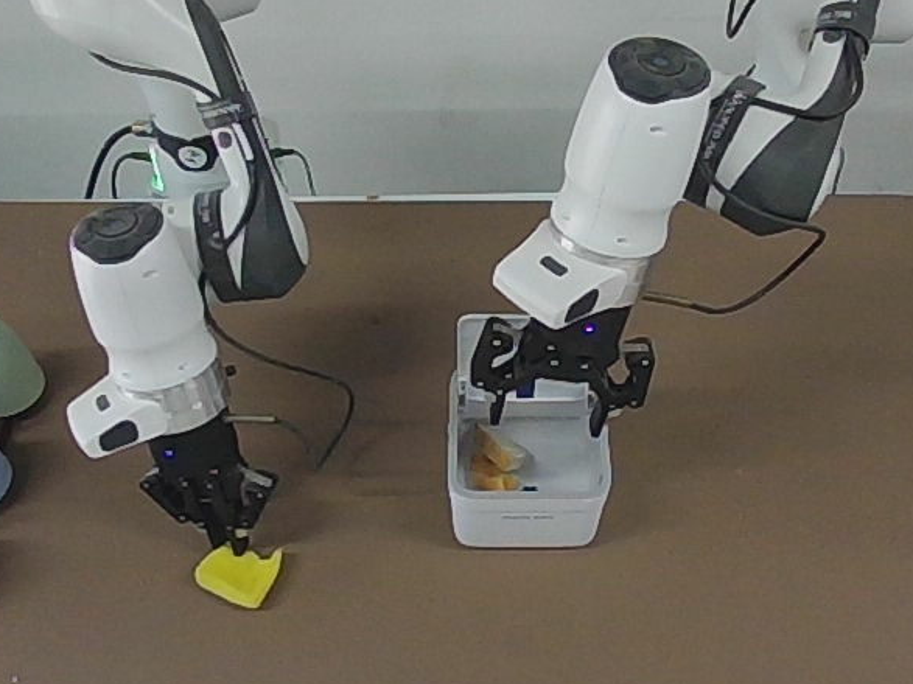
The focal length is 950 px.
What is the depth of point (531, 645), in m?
0.898
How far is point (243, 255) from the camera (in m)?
0.806
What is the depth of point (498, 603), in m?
0.920
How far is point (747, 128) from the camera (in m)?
0.675
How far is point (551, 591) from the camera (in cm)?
92.9
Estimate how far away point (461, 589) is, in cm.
92.8
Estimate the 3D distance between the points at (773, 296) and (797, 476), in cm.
25.2
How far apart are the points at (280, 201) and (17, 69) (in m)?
1.257
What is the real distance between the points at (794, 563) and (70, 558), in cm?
71.6
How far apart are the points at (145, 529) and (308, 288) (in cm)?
34.7
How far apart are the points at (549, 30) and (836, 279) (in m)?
0.858
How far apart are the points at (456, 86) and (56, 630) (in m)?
1.297
